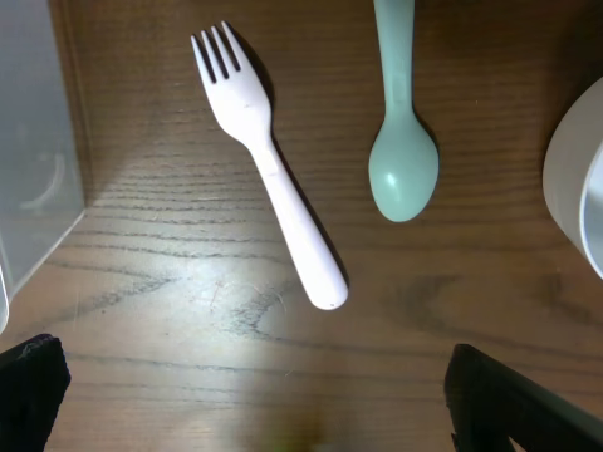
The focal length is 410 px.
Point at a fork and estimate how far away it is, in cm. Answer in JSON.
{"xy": [235, 93], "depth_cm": 18.4}
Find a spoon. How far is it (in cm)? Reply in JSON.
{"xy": [402, 163], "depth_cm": 19.5}
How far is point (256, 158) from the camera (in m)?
0.201
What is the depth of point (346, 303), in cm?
23.5
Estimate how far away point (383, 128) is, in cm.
19.5
